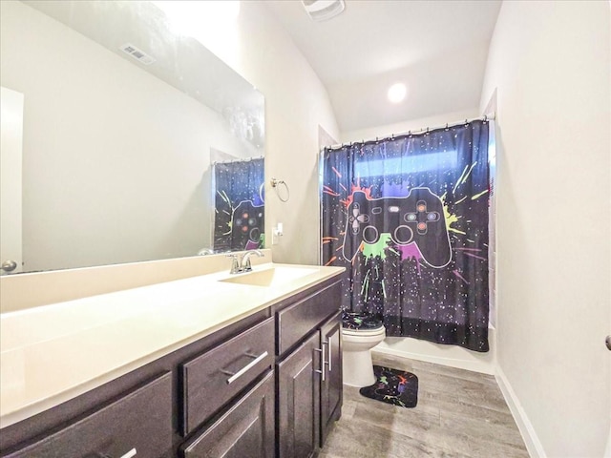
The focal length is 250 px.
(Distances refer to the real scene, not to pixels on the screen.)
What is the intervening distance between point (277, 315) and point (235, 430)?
31 cm

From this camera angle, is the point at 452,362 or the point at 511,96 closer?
the point at 511,96

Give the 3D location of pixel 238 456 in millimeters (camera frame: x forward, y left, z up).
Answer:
(651, 172, -582)

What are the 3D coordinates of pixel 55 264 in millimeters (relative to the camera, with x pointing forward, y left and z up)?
(783, 768, -110)

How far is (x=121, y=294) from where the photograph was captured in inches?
34.1

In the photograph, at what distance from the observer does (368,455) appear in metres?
1.25

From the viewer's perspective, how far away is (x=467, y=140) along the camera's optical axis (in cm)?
202

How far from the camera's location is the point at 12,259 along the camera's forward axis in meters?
0.71

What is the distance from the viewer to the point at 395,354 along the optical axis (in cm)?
228

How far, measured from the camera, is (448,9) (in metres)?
1.80

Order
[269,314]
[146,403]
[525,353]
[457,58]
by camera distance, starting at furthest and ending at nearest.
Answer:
1. [457,58]
2. [525,353]
3. [269,314]
4. [146,403]

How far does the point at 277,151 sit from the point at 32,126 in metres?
1.28

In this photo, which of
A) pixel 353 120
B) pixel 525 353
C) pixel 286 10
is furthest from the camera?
pixel 353 120

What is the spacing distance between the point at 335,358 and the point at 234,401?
77 cm

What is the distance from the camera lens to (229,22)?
1475 mm

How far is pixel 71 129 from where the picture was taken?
829mm

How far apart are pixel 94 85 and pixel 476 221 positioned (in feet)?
7.77

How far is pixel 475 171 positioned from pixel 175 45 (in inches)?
83.9

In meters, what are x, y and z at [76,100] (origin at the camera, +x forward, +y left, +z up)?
(0.84, 0.76, 0.43)

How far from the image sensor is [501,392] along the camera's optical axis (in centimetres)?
173

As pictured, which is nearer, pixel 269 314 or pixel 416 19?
pixel 269 314

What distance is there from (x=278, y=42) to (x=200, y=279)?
1824 mm

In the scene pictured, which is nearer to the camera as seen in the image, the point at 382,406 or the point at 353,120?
the point at 382,406
